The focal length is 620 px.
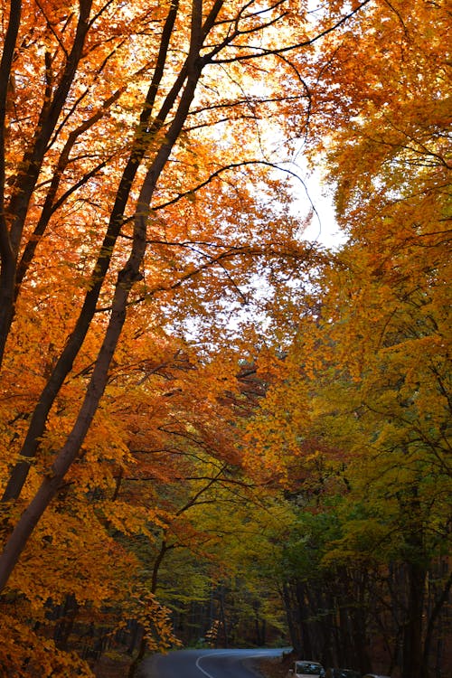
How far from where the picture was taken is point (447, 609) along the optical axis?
89.9 feet

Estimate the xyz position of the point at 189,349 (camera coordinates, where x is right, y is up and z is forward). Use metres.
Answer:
(-0.55, -0.16, 9.39)

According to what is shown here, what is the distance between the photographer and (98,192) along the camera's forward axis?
9.74m

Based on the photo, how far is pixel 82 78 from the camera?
846cm

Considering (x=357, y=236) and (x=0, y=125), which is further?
(x=357, y=236)

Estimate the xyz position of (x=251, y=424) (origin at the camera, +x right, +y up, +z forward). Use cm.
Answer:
(39, -131, 952)

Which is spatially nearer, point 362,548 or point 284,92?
point 284,92

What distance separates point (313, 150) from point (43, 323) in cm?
452

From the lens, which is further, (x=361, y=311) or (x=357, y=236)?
(x=357, y=236)

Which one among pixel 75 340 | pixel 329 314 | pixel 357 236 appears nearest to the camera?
pixel 75 340

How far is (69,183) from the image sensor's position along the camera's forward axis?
9508 millimetres

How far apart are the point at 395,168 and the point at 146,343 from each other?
16.7ft

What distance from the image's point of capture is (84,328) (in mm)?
6988

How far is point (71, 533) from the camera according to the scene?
8727 millimetres

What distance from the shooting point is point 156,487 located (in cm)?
2403

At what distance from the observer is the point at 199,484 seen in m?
16.9

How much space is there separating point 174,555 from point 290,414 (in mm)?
15976

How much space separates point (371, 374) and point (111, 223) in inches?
306

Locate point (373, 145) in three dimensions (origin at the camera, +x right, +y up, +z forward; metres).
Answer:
(1.99, 2.60, 8.35)

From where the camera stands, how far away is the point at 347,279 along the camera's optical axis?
26.3ft

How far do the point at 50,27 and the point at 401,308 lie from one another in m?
8.36

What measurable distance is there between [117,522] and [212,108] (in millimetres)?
6248

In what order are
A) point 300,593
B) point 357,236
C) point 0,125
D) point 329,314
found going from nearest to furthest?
point 0,125
point 329,314
point 357,236
point 300,593
